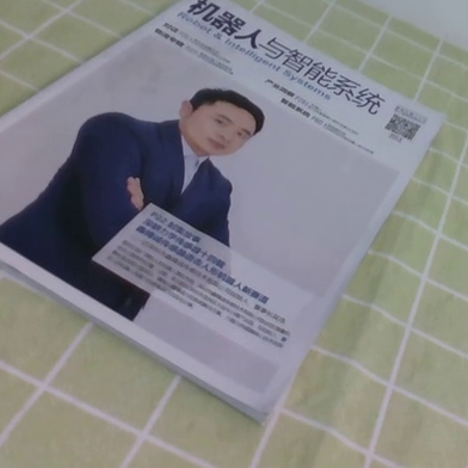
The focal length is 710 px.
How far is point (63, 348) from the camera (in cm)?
32.8
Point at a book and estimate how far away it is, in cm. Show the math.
Position in the image: (195, 190)
Edges: (44, 88), (355, 271)
Size in pixels = sqrt((355 - 44)^2 + (271 - 88)^2) = 361 px
Actual size: about 21.6 cm
Distance from the camera = focal length * actual size / size in pixels = 710 * 21.6 / 361 = 42.5 cm
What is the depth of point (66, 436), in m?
0.302
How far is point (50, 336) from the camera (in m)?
0.330
